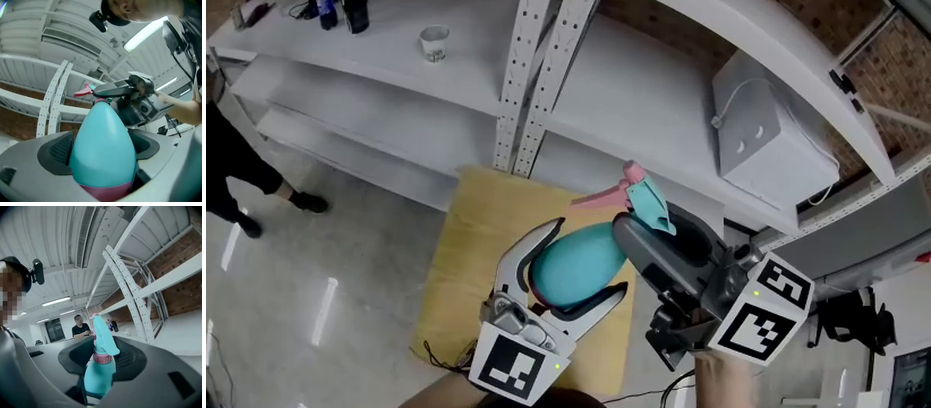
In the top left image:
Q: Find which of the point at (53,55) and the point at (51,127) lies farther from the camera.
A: the point at (53,55)
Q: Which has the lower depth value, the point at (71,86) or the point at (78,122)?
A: the point at (71,86)
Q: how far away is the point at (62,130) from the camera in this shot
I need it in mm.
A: approx. 802 millimeters
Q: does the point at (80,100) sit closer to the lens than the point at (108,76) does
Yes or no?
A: yes
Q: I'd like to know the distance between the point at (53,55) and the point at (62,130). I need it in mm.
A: approx. 1459 millimeters
